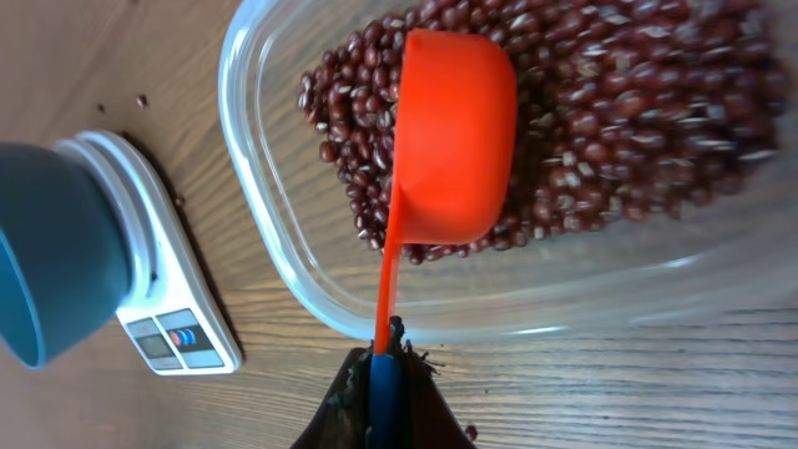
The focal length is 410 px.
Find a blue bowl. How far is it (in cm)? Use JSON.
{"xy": [65, 262], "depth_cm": 24.9}
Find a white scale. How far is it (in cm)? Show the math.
Location: (167, 312)
Endpoints: (87, 131), (197, 374)
Apparent size = √((197 - 87)² + (374 - 131)²) = 267 px
Real size ≈ 21.6 cm
Depth = focal length × real size / apparent size = 410 × 21.6 / 267 = 33.2 cm
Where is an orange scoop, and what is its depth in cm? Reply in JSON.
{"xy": [458, 100], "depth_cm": 9.8}
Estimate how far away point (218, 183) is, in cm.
27.9
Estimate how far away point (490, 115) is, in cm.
9.9
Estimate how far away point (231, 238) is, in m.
0.288
